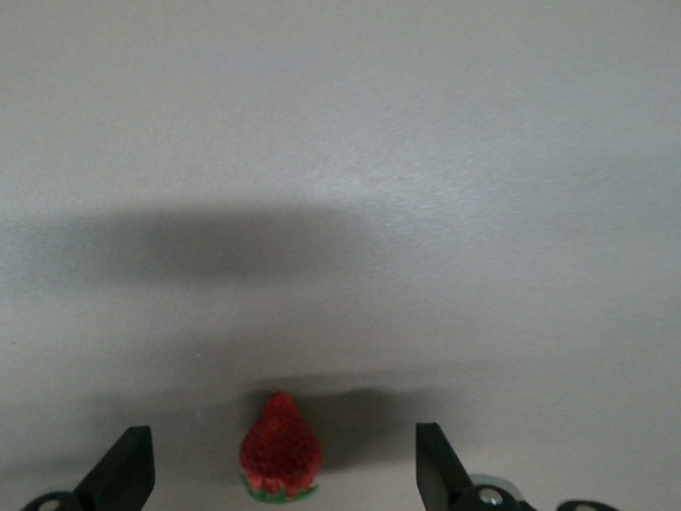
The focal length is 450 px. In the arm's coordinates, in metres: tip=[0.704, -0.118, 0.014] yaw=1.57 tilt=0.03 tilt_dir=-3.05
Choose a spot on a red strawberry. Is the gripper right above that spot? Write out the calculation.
Red strawberry: pixel (279, 452)
Where the gripper would land: (286, 424)
Gap right in the image: about -0.002 m
Gap up in the image: about -0.009 m
Image right, in the arm's axes = (cos(yaw), sin(yaw)) = (cos(1.57), sin(1.57)) = (0.001, 1.000)
Image up, in the arm's axes = (-sin(yaw), cos(yaw)) = (-1.000, 0.001)
Move = gap right * image right + gap up * image up = -0.002 * (0.001, 1.000) + (-0.009) * (-1.000, 0.001) = (0.009, -0.002) m
New position = tip + move = (0.704, -0.118) + (0.009, -0.002) = (0.713, -0.120) m
Distance to move = sqrt(0.009^2 + (-0.002)^2) = 0.009 m
Lined up (within 0.02 m)? 0.009 < 0.02, so yes
